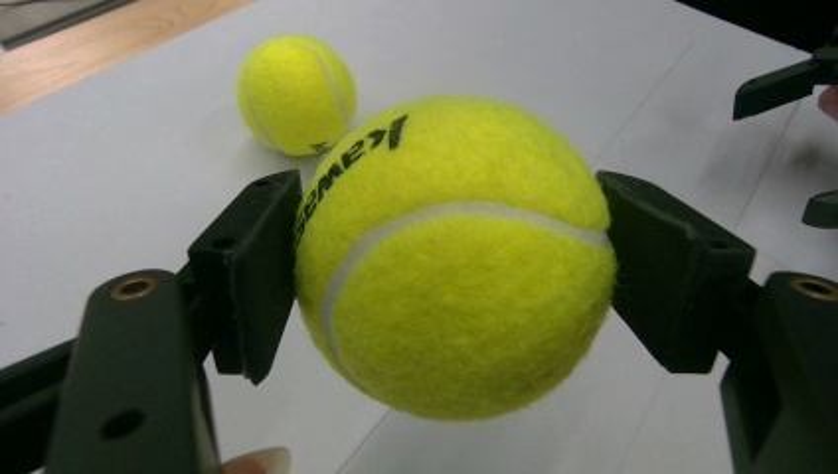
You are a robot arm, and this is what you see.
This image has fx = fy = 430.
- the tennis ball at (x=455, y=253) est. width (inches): 2.6
